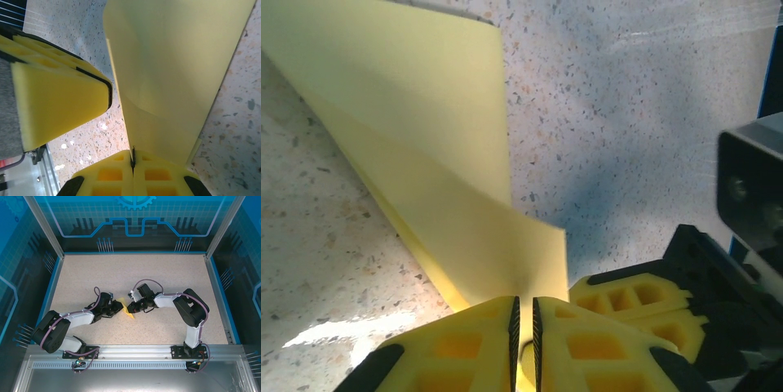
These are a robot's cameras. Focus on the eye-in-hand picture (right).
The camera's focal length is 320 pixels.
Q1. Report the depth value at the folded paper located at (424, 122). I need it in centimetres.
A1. 10.3 cm.

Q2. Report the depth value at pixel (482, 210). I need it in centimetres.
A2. 12.7 cm.

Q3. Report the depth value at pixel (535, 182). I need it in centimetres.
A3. 15.2 cm.

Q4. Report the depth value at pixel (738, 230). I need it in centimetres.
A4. 12.1 cm.

